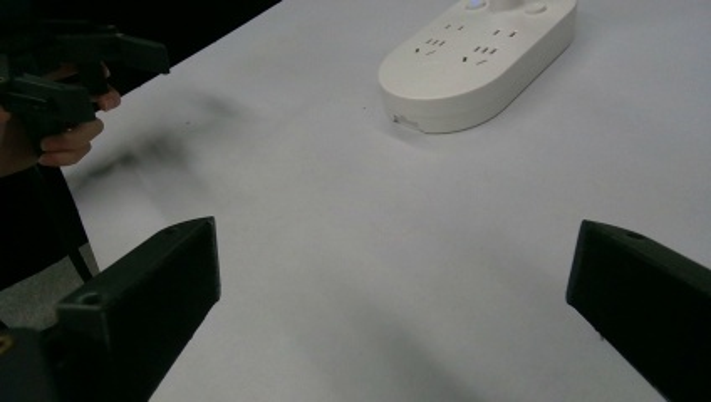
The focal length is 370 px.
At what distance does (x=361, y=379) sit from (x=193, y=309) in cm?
11.1

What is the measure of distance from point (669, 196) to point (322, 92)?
0.268 m

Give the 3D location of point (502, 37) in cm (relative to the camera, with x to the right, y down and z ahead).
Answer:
(10.5, -11.7, 25.7)

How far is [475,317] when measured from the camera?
169mm

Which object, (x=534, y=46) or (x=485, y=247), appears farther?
(x=534, y=46)

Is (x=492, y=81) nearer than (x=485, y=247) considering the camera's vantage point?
No

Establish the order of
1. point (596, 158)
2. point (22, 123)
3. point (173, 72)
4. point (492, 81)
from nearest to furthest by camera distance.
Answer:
point (596, 158) < point (492, 81) < point (22, 123) < point (173, 72)

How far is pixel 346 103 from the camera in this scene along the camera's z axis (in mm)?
320

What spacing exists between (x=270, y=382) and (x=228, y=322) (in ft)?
0.157

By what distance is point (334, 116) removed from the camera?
31.3 centimetres

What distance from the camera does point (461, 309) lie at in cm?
17.4

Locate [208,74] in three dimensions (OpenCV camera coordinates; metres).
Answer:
(-0.185, -0.163, 0.462)

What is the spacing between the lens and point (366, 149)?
27.0 cm

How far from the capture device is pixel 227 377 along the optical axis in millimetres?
187

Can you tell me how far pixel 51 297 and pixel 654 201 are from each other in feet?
5.251

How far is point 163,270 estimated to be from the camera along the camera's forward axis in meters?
0.071

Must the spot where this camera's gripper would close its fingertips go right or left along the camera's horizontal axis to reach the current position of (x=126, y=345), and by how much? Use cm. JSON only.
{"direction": "left", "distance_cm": 4.8}

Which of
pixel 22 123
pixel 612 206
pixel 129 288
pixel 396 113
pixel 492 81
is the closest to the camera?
pixel 129 288

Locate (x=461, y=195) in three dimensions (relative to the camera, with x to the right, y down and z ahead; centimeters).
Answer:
(6.4, -0.4, 21.7)

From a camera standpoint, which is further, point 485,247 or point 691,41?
point 691,41

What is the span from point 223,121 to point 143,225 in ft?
0.427

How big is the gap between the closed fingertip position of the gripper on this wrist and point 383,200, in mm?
122

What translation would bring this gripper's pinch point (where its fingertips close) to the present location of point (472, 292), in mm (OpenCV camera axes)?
(49, 36, 65)

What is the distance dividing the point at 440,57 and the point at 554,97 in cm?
8.3

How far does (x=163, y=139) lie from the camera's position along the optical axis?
1.255 ft

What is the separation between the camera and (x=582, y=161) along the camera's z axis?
20.6cm

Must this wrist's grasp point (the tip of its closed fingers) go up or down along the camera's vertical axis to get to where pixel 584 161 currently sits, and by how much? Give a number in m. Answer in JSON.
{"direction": "up", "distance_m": 0.031}
